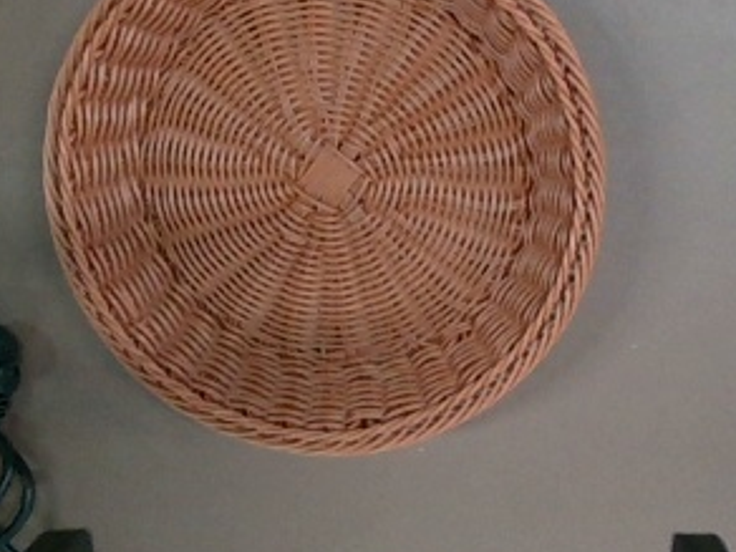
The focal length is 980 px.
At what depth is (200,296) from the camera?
0.573 meters

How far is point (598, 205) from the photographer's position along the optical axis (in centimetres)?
49.0

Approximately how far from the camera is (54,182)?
532 millimetres

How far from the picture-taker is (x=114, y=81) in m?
0.531

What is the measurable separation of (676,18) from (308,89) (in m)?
0.206

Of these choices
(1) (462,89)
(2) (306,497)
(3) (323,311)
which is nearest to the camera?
(1) (462,89)

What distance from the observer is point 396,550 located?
0.612 meters

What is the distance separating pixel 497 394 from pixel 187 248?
7.68 inches

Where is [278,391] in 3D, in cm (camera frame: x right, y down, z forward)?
(-4.9, 6.5, 56.2)

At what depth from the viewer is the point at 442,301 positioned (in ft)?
1.828

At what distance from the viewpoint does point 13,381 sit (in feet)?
1.992

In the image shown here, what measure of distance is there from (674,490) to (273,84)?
335 mm

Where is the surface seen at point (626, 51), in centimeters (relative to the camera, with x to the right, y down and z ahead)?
(14.4, -12.5, 52.6)

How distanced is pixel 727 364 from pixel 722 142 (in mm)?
130

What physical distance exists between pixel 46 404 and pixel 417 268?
24.6 centimetres

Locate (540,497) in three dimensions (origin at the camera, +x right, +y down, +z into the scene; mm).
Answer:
(106, 134, 592)

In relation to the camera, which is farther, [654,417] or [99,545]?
[99,545]

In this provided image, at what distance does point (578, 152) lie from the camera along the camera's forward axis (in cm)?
48.7

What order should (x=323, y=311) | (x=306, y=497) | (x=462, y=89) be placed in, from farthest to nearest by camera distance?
(x=306, y=497), (x=323, y=311), (x=462, y=89)

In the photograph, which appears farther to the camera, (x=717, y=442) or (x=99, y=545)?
(x=99, y=545)

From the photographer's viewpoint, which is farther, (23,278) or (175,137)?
(23,278)

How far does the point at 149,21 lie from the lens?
0.519m

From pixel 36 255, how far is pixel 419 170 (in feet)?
0.774
